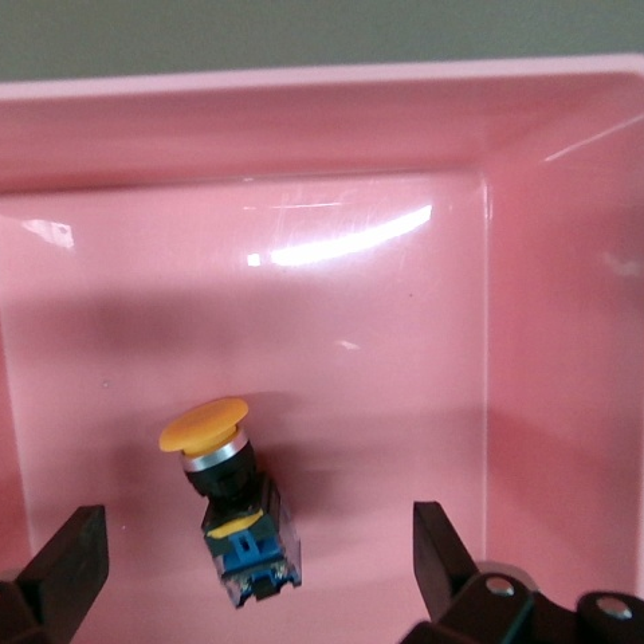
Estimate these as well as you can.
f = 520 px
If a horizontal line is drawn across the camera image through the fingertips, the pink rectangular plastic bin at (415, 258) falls above it.
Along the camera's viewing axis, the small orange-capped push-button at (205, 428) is 8.0 inches out.
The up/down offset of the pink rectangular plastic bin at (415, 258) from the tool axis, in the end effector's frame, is 3.2 inches up.
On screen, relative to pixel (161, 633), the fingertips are higher.
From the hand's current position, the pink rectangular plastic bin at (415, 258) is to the right.
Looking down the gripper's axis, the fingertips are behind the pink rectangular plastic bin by 2.8 inches.
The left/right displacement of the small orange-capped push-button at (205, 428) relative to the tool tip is 0.9 inches to the left.
